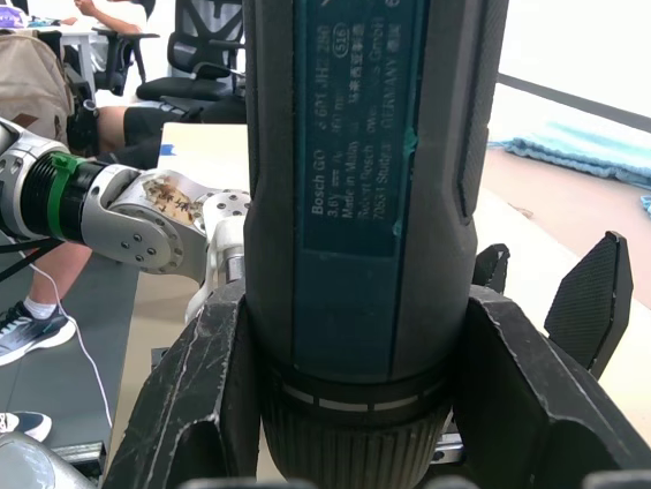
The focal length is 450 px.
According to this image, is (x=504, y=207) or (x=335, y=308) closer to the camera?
(x=335, y=308)

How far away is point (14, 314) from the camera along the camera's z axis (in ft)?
3.958

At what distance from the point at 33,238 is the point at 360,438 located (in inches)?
11.87

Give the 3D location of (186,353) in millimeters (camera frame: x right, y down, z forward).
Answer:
(-20, 16, 66)

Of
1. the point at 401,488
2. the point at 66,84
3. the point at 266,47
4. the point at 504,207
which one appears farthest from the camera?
the point at 66,84

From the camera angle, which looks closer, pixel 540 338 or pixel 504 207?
pixel 540 338

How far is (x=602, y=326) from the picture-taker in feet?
0.462

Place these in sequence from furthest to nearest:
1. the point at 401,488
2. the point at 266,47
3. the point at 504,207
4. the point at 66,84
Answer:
the point at 66,84, the point at 504,207, the point at 401,488, the point at 266,47

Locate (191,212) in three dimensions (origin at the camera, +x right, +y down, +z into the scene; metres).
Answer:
(-0.081, -0.019, 0.276)

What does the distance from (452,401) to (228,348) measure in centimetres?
4.3

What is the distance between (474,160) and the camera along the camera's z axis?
0.207 ft

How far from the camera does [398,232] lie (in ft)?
0.202

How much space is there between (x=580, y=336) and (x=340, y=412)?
0.111 metres

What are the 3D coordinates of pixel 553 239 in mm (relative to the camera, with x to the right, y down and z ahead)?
(224, -5, 447)

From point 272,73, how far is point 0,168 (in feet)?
0.942

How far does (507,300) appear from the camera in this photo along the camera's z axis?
76mm

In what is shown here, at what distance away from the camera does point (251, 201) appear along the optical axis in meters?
0.068

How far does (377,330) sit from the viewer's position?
0.067m

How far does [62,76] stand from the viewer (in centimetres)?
115.0

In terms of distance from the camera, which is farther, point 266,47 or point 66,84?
point 66,84

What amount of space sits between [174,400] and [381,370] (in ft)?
0.099

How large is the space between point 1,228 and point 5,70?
40.01 inches

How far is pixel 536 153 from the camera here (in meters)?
0.688
